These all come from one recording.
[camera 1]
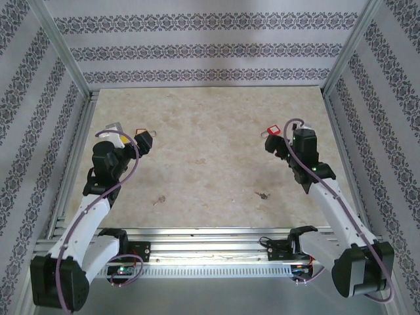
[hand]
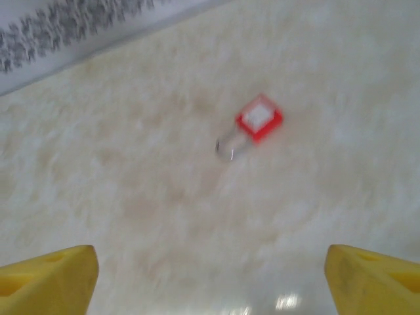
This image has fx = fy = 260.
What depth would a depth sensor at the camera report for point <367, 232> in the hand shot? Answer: As far as I can tell, point <367, 232> in the hand shot is 237 mm from the camera.
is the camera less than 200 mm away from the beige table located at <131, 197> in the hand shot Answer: No
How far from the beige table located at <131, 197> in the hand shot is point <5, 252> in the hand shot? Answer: Taking depth into account, point <5, 252> in the hand shot and the beige table located at <131, 197> in the hand shot are 210 mm apart.
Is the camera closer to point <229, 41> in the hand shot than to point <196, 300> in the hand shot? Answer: No
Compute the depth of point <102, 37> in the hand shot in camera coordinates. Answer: Relative to the camera, point <102, 37> in the hand shot sits at a depth of 490 mm.
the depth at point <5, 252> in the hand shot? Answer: Relative to the camera, point <5, 252> in the hand shot sits at a depth of 367 mm.
